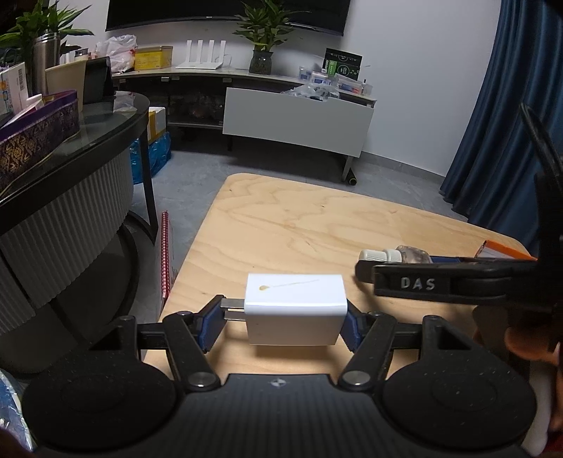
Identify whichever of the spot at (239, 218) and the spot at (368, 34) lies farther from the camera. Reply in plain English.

Looking at the spot at (239, 218) and the spot at (368, 34), the one further back is the spot at (368, 34).

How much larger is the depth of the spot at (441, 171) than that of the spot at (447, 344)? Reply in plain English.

The offset in depth of the spot at (441, 171) relative to the spot at (447, 344) is 47.0 inches.

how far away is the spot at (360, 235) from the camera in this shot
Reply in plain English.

In this image, the depth of the spot at (360, 235) is roughly 9.7 inches.

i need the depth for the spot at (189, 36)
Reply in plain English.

The depth of the spot at (189, 36) is 33.0 inches.

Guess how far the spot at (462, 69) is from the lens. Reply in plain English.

The spot at (462, 69) is at a depth of 34.0 inches.

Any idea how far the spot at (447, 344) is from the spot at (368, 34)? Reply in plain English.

The spot at (447, 344) and the spot at (368, 34) are 49.8 inches apart.

